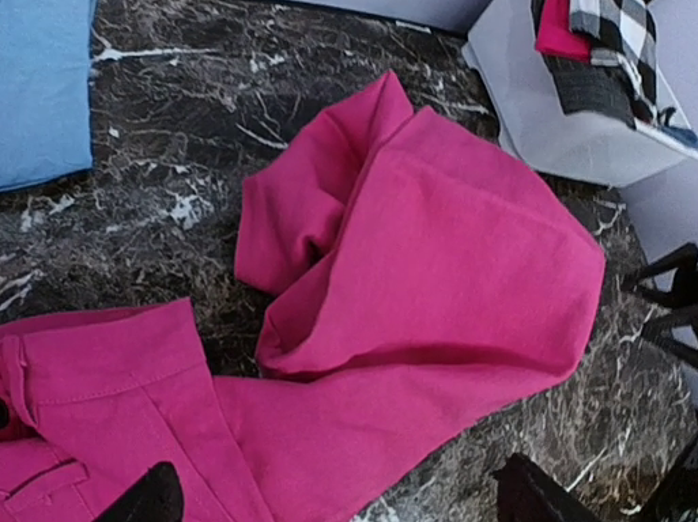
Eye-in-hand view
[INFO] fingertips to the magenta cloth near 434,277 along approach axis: 22 cm
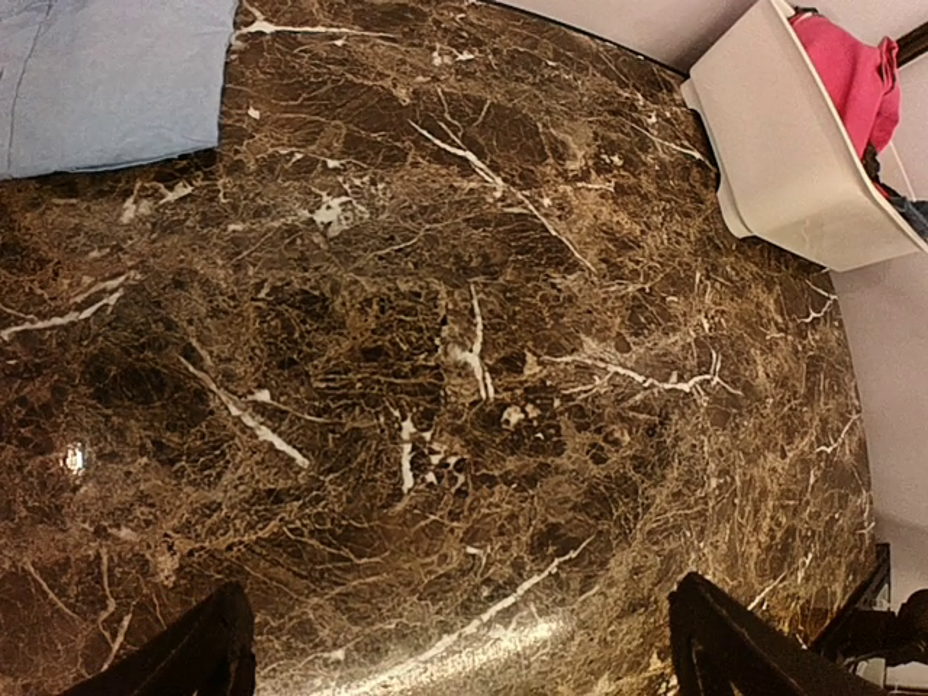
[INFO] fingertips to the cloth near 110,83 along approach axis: 18 cm
